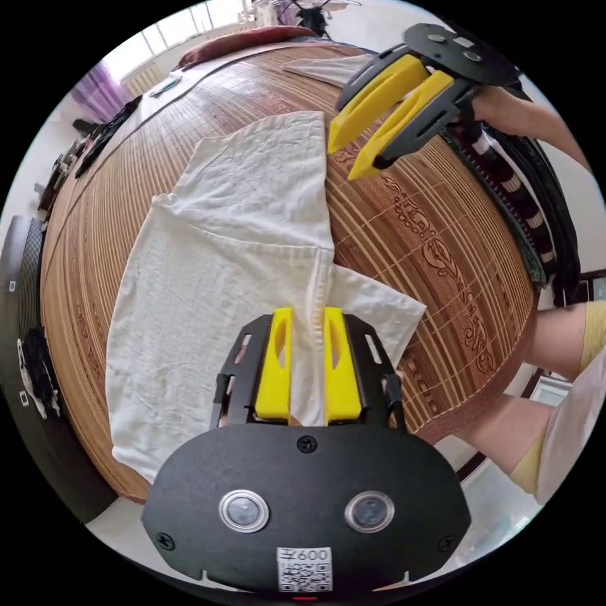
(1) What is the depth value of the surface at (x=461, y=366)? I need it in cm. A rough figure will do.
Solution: 19 cm
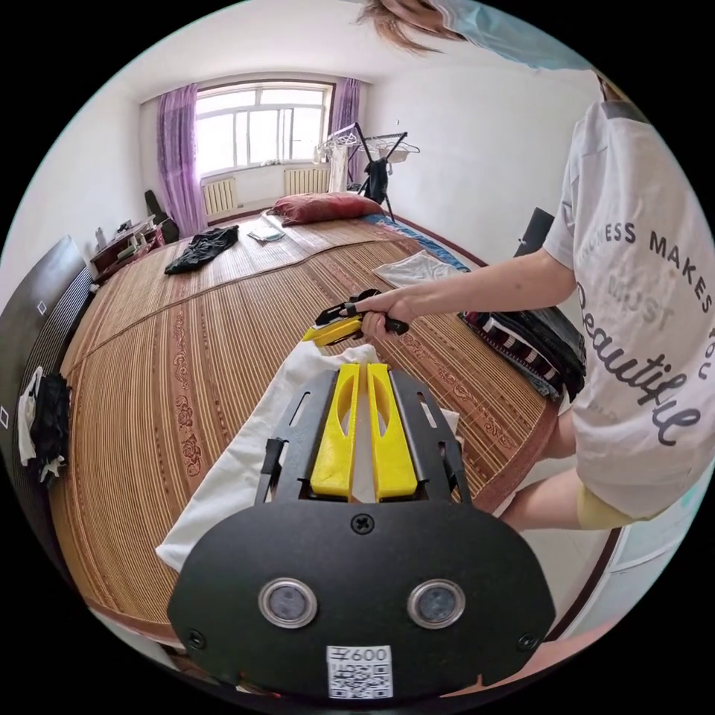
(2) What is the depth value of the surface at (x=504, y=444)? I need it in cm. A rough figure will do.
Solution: 45 cm
